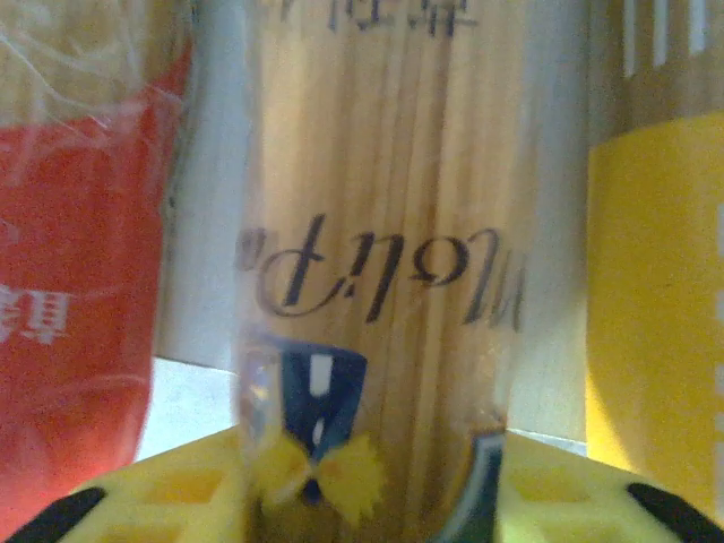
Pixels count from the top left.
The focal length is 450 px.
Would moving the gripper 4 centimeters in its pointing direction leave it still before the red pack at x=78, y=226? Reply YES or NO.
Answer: NO
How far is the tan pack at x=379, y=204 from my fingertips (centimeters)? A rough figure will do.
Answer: approx. 5 centimeters
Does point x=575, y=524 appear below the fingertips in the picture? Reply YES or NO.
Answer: YES
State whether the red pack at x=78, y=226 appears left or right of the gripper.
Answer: left
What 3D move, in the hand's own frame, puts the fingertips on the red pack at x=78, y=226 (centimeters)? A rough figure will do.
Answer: left by 6 centimeters, then up by 4 centimeters, then forward by 2 centimeters
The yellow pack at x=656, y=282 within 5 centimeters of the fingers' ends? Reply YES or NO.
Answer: NO
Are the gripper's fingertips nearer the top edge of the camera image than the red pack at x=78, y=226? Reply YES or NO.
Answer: NO
